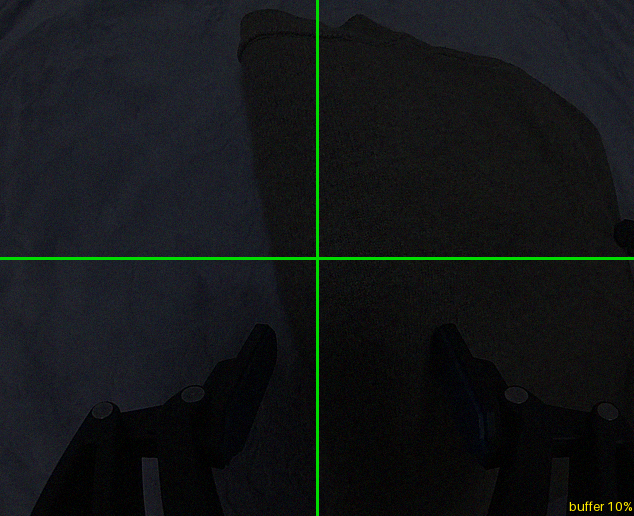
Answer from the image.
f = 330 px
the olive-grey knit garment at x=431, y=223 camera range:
0.12 meters.
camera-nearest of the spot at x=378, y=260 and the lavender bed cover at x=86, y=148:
The spot at x=378, y=260.
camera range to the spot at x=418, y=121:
0.13 meters.
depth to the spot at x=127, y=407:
0.13 meters.
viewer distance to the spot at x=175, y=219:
0.15 meters.
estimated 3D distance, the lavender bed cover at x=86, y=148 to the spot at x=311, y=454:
0.21 meters.
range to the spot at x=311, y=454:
0.14 meters.
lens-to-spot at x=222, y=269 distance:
0.15 meters.
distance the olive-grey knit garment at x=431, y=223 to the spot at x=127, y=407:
0.17 meters.
